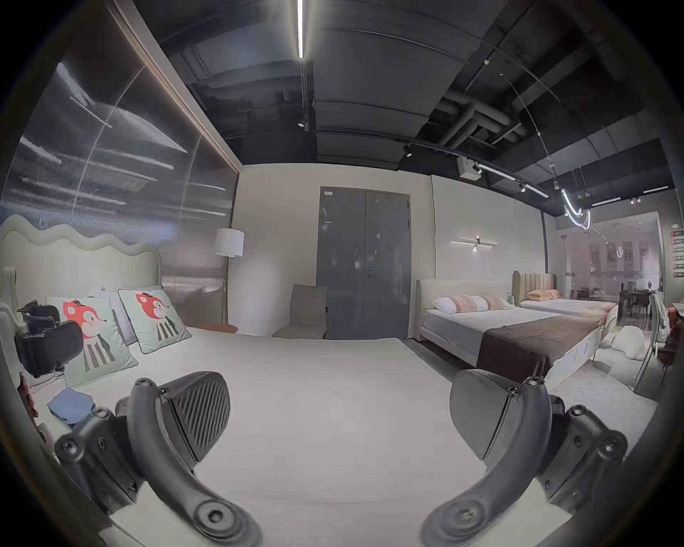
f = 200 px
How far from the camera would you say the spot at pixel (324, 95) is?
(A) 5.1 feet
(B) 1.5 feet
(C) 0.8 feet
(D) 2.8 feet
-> A
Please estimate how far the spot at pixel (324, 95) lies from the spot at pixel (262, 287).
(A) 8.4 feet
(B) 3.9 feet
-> A
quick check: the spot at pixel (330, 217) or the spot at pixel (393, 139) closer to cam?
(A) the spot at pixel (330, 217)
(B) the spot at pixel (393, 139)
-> B
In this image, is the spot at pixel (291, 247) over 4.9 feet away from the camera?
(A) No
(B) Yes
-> B
